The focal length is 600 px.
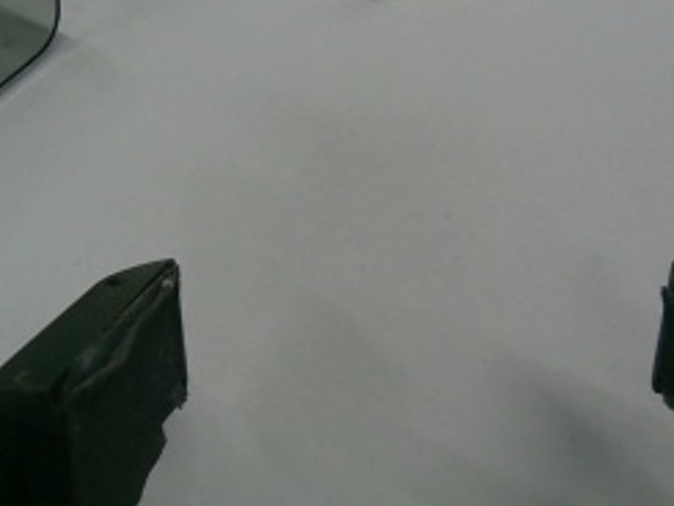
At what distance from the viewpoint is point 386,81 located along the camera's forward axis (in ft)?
0.53

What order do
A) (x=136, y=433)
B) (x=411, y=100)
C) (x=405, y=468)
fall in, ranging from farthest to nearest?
(x=411, y=100)
(x=405, y=468)
(x=136, y=433)

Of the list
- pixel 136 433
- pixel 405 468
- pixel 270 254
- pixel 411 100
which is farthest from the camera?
pixel 411 100

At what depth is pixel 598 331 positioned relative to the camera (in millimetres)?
122

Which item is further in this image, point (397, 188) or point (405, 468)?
point (397, 188)

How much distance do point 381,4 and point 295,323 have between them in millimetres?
106

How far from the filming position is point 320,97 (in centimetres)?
15.9

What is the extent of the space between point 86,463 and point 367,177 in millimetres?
96

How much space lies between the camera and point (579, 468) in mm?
108

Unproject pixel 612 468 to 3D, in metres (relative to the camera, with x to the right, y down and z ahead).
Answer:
(0.051, 0.040, 0.108)

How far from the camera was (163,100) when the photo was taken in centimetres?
16.0

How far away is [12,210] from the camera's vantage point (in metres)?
0.14

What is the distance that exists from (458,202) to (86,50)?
112mm

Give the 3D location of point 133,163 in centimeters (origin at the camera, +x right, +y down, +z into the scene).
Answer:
(-5.0, -2.2, 14.9)

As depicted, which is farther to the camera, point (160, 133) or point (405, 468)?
point (160, 133)

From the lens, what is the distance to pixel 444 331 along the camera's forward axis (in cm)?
12.3

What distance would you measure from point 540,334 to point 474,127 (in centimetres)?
5.8

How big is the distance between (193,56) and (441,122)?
2.81 inches

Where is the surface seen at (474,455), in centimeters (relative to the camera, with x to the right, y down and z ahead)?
(2.6, 3.8, 11.0)

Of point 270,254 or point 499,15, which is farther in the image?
point 499,15

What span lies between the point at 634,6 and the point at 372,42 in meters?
0.08

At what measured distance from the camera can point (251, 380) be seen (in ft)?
0.39

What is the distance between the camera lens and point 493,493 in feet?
0.35
